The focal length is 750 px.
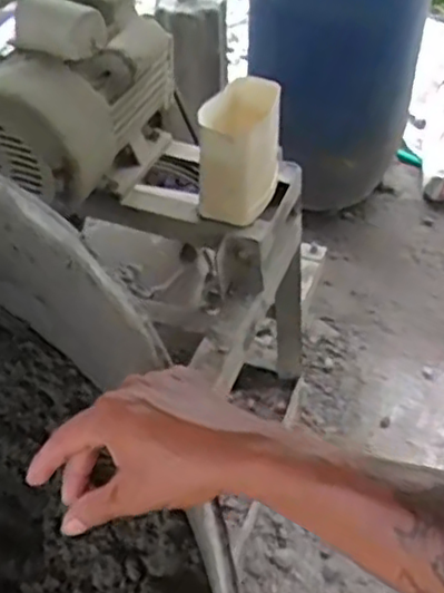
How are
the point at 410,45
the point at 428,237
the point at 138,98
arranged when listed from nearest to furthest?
the point at 138,98 → the point at 410,45 → the point at 428,237

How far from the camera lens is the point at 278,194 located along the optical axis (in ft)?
4.38

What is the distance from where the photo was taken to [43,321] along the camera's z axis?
0.83 metres

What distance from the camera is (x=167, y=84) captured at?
133.4 cm

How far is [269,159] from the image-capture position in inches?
50.91

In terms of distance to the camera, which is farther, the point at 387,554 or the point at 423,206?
the point at 423,206

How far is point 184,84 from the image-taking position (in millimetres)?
2274

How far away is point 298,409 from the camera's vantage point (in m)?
1.74

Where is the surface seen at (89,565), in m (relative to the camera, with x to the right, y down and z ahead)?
(-0.117, 0.237, 0.683)

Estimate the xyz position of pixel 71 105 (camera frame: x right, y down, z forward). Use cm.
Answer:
(-22.9, -29.0, 111.8)

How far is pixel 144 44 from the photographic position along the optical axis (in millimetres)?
1246

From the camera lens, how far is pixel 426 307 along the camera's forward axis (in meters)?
1.99

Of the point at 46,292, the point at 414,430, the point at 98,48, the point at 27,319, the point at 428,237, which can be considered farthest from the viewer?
the point at 428,237

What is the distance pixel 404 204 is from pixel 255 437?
78.04 inches

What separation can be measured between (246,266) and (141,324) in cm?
70.8

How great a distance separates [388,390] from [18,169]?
3.509 feet

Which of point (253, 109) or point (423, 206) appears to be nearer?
point (253, 109)

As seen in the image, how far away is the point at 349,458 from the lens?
42.9 centimetres

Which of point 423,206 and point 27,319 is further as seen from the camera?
point 423,206

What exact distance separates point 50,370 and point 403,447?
1.11 m

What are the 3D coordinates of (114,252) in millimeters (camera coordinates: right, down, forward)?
(-225, -92, 1553)

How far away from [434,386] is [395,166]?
32.70 inches

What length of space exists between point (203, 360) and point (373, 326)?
880 mm
